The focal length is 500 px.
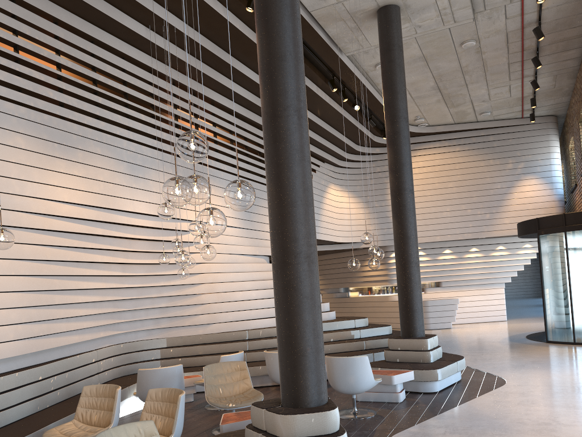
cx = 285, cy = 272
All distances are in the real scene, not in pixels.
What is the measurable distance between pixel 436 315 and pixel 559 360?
658 centimetres

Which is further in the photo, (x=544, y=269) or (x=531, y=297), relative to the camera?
(x=531, y=297)

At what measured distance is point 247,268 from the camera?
9.92 meters

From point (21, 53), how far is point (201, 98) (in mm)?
3005

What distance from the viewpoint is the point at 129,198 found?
285 inches

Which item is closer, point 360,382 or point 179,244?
point 360,382

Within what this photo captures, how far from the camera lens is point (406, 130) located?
7.96 meters

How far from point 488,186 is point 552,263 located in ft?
16.1

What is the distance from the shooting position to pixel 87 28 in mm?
6762

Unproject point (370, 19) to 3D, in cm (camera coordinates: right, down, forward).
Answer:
(143, -424, 838)

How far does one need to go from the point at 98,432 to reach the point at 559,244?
994cm

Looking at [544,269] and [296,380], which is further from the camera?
[544,269]

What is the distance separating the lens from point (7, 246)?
3707 millimetres

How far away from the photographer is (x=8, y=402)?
212 inches

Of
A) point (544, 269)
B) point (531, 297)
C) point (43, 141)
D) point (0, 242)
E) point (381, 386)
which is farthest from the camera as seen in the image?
point (531, 297)

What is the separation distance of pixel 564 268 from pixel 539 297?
2034 centimetres

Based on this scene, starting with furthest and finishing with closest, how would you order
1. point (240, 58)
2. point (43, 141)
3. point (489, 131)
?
1. point (489, 131)
2. point (240, 58)
3. point (43, 141)

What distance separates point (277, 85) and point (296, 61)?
10.2 inches

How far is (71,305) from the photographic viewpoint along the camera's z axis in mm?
6592

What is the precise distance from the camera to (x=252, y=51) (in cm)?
873

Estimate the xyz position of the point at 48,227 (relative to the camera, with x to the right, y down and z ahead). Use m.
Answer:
(-2.84, -0.54, 6.01)

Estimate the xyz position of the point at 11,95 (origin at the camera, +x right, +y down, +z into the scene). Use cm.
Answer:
(-308, -199, 564)

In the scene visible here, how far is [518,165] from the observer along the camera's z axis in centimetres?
1496
